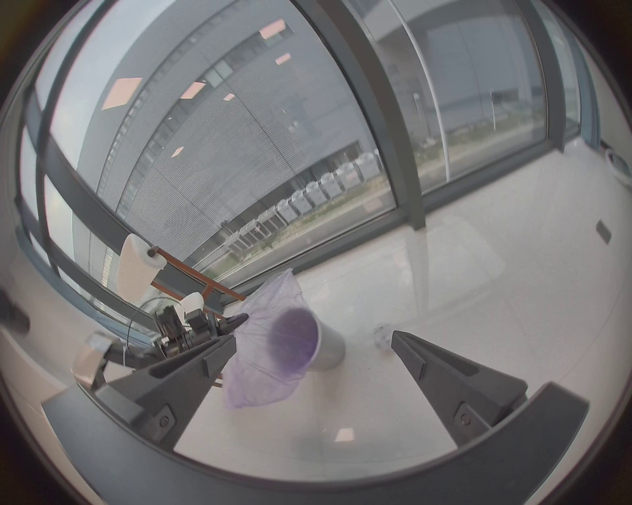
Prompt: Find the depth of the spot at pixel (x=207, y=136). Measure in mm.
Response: About 538 mm

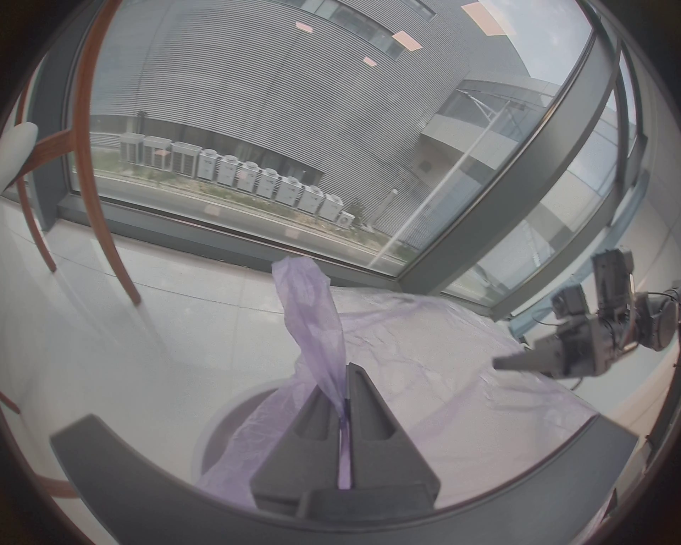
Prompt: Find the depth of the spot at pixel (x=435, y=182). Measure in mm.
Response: About 520 mm

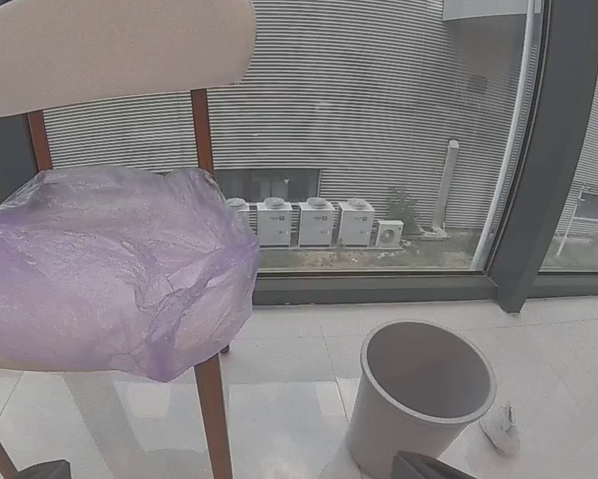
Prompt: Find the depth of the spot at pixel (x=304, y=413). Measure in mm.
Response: About 689 mm

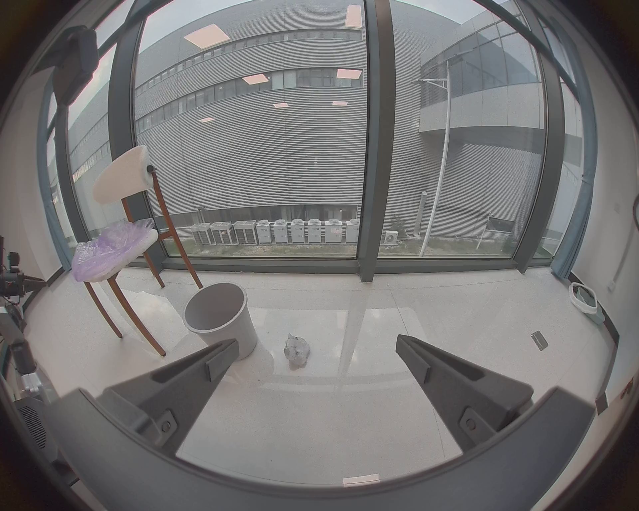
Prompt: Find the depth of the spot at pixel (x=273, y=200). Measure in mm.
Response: About 887 mm

